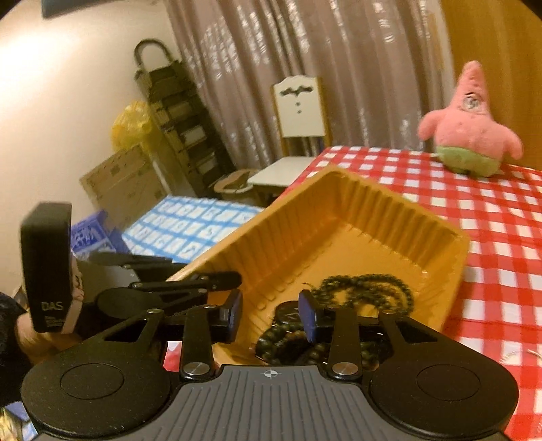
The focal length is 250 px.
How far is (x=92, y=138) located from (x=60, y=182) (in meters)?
0.405

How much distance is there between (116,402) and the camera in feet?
0.126

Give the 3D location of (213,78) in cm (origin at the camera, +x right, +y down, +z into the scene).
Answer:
(-45.5, -124.2, 172.3)

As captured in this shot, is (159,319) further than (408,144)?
No

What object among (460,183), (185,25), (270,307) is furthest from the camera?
(185,25)

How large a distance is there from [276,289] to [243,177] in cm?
186.9

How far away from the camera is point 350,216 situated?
1.099ft

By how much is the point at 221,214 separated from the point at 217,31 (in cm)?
143.0

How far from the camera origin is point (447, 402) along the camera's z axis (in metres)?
0.037

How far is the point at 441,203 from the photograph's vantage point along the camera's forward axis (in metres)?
0.370

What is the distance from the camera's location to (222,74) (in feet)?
5.409

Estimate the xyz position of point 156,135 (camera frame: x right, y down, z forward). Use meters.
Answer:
(-0.859, -0.745, 1.677)

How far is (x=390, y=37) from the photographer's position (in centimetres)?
91.7

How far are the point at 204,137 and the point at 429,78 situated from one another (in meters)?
1.824

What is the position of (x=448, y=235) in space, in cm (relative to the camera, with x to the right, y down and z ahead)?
(20.5, 0.2, 24.0)

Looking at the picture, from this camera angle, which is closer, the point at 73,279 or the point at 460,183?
the point at 73,279

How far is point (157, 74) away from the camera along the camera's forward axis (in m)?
1.652

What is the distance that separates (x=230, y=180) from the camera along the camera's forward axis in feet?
6.724

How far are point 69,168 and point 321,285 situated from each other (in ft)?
6.254

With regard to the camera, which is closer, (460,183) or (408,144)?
(460,183)

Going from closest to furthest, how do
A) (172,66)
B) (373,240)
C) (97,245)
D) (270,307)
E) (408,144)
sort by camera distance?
1. (270,307)
2. (373,240)
3. (97,245)
4. (408,144)
5. (172,66)

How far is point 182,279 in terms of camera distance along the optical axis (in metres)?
0.215

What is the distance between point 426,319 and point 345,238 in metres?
0.165
